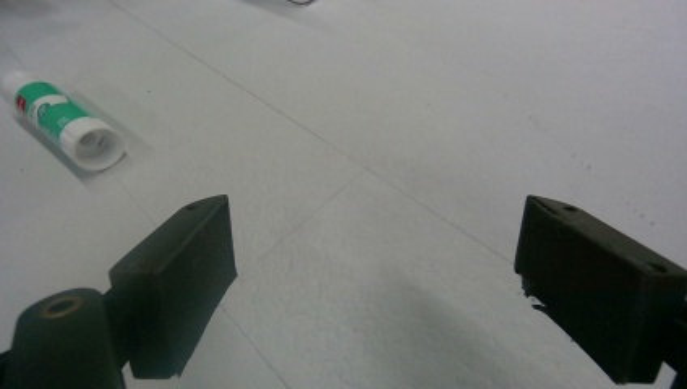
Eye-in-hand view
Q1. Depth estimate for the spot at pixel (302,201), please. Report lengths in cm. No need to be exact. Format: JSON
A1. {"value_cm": 17}

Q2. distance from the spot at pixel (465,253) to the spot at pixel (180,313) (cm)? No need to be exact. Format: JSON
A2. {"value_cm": 12}

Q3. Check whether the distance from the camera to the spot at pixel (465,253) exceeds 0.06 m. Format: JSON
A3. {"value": true}

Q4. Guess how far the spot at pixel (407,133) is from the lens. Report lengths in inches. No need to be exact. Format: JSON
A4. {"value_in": 8}

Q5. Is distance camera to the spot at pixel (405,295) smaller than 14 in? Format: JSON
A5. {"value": true}

